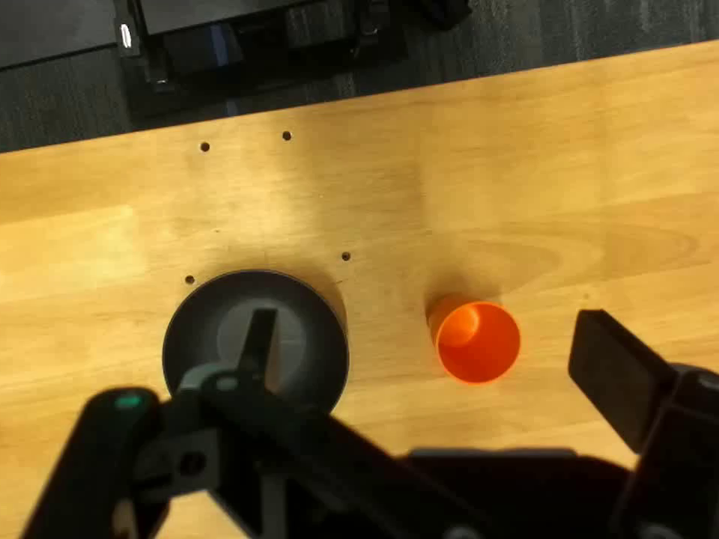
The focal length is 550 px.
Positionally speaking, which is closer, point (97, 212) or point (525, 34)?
point (97, 212)

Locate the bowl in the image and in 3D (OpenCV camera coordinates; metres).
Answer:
[313,336], at (-0.048, 0.070, 0.567)

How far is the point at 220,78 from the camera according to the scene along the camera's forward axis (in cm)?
124.2

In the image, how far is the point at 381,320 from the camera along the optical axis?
57.7 centimetres

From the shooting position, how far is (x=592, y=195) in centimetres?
57.2

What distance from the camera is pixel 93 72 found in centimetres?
121.9

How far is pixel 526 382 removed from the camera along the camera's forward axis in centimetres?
60.2

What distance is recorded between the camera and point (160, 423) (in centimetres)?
10.5

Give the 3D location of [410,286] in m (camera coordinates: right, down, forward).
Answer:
(0.053, 0.018, 0.573)

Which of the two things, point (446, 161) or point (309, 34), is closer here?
point (446, 161)

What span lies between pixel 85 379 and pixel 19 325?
8.7cm

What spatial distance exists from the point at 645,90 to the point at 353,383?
41.5cm

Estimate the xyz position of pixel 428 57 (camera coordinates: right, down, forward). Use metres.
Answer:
(0.156, -0.488, 1.277)

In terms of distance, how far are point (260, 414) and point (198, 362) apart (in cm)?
47.0

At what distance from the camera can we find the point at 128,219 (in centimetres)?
53.8

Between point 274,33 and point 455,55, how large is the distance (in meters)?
0.418

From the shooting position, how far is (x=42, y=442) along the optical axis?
0.568 meters

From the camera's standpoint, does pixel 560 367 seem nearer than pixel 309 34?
Yes
